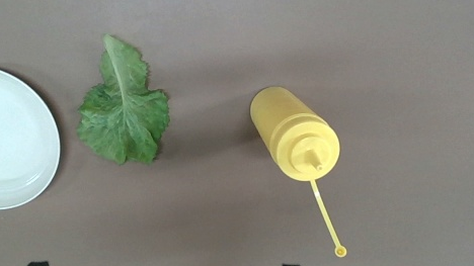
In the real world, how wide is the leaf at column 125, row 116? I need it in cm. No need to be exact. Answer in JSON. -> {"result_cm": 11}
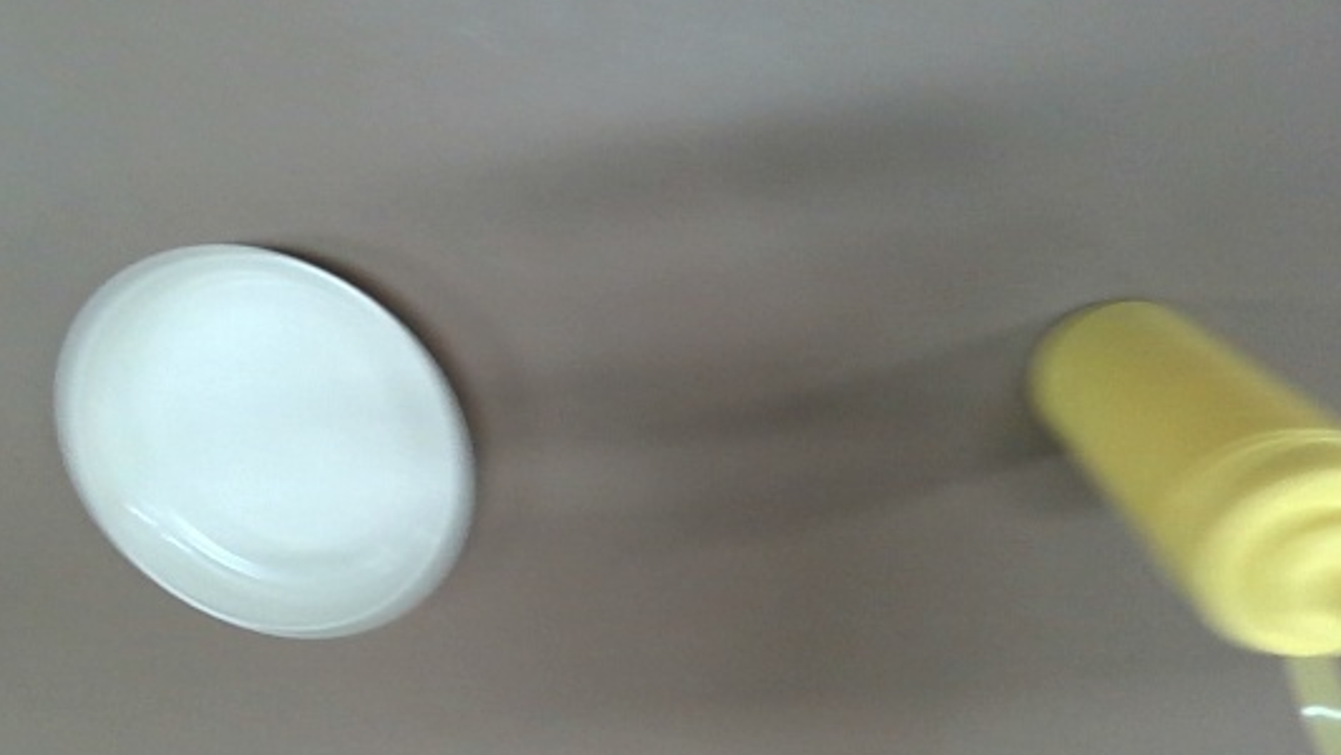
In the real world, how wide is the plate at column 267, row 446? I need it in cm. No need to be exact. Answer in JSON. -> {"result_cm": 21}
